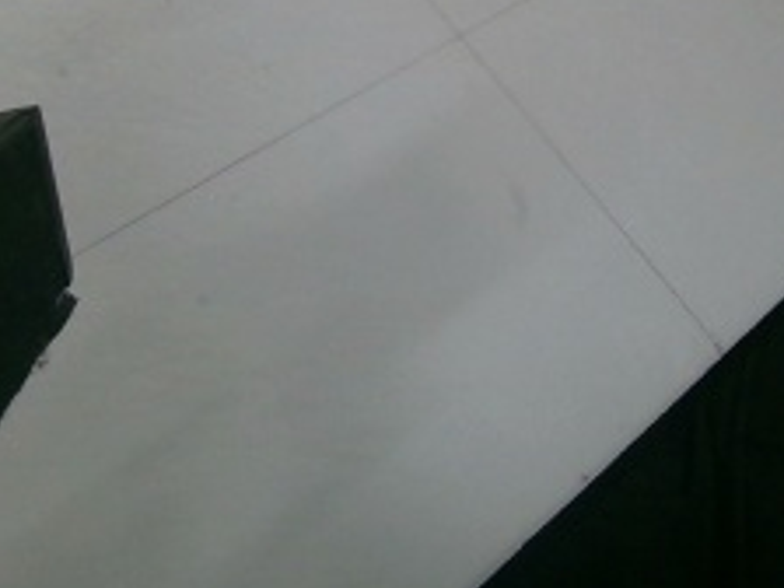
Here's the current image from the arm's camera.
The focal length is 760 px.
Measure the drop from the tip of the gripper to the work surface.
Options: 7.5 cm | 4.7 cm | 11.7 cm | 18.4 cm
7.5 cm

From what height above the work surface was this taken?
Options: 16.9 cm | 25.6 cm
16.9 cm

